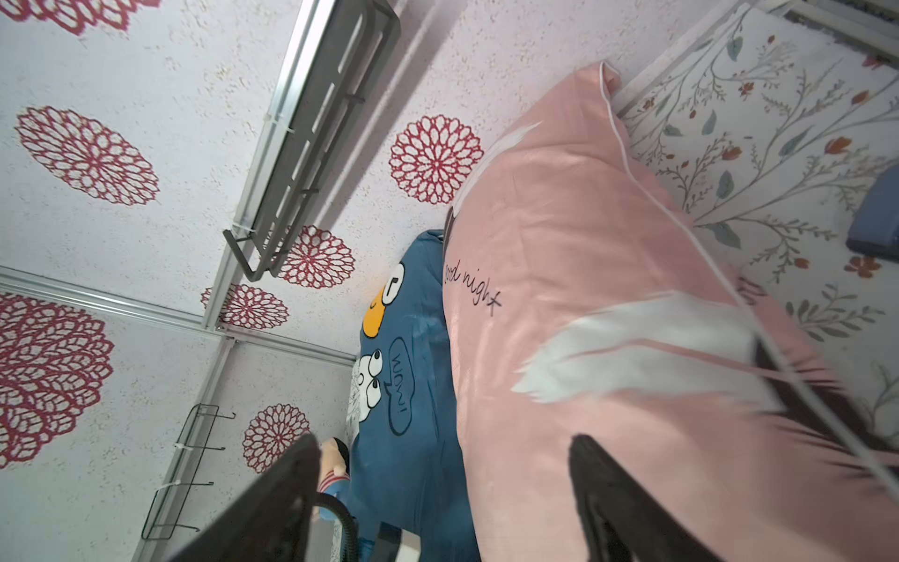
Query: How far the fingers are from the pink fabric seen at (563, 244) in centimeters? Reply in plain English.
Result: I estimate 25.4 cm.
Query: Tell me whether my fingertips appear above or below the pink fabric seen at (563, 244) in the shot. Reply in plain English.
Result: The fingertips appear below the pink fabric seen at (563, 244) in the shot.
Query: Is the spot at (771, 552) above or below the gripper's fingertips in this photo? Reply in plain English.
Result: The spot at (771, 552) appears below the gripper's fingertips in the photo.
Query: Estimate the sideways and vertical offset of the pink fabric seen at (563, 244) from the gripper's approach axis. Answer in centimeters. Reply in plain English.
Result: The gripper should go 11.3 cm to the right and 2.4 cm down.
